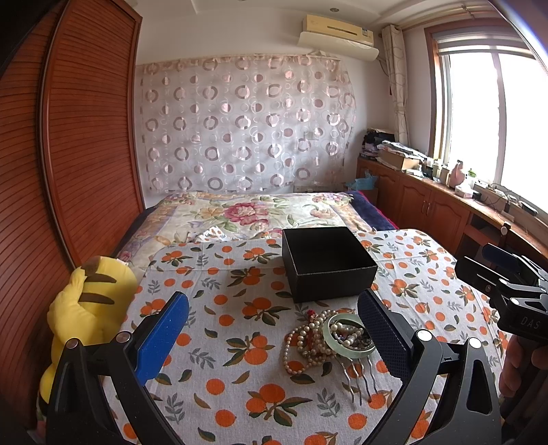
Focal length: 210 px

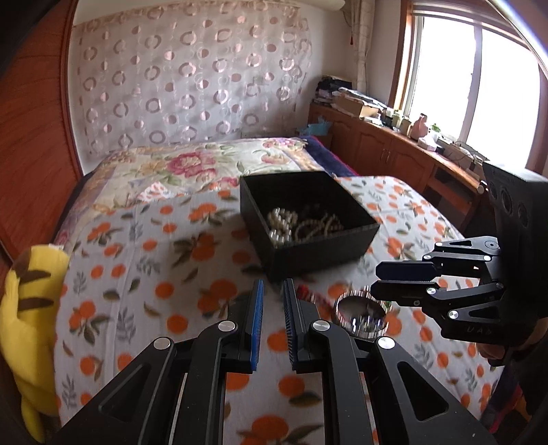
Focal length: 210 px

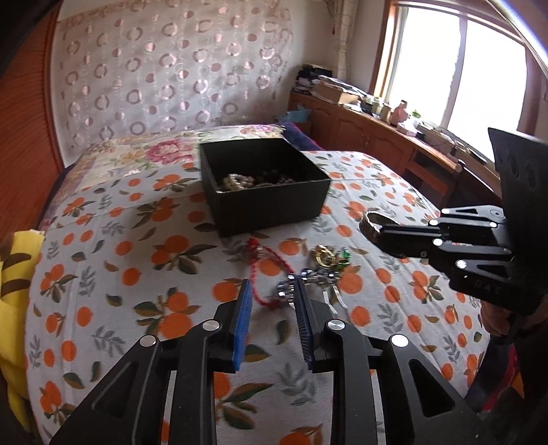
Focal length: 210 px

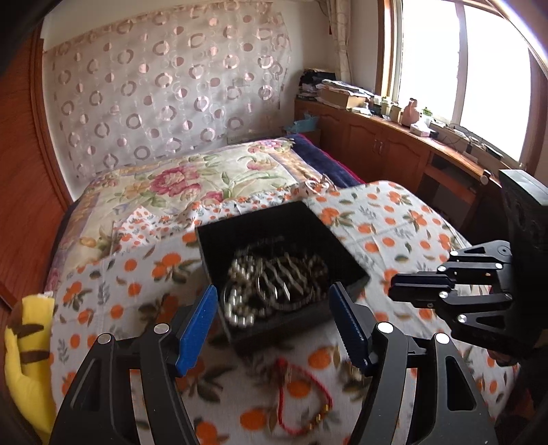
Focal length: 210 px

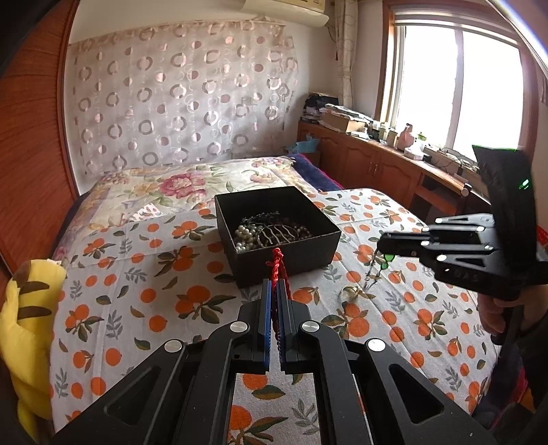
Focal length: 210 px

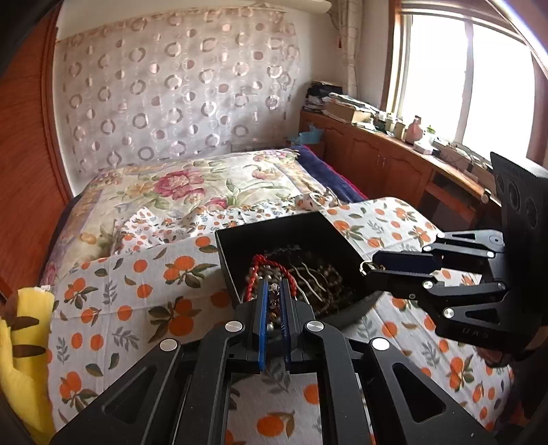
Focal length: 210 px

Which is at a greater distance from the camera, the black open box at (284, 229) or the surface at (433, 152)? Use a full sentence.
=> Between the black open box at (284, 229) and the surface at (433, 152), the greater distance from the camera belongs to the surface at (433, 152).
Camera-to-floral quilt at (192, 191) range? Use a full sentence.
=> The camera sees the floral quilt at (192, 191) at a depth of 91.4 cm.
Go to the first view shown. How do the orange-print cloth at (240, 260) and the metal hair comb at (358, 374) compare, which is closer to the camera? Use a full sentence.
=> When the orange-print cloth at (240, 260) and the metal hair comb at (358, 374) are compared by distance to the camera, the closer is the metal hair comb.
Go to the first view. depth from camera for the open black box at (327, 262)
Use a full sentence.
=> The z-distance from the camera to the open black box at (327, 262) is 37.0 cm.
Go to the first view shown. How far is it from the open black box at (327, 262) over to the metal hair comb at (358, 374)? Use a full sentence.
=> From the open black box at (327, 262) to the metal hair comb at (358, 374) it is 21.2 cm.
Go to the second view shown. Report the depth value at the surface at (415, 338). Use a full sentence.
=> Measured from the camera, the surface at (415, 338) is 16.9 cm away.
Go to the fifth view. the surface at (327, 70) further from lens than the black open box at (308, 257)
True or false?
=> true
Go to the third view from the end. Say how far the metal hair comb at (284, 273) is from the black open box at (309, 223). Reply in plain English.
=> Straight-line distance, the metal hair comb at (284, 273) to the black open box at (309, 223): 6.5 cm.
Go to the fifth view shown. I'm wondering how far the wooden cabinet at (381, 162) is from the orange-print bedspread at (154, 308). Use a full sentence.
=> distance from the orange-print bedspread at (154, 308) to the wooden cabinet at (381, 162) is roughly 160.5 cm
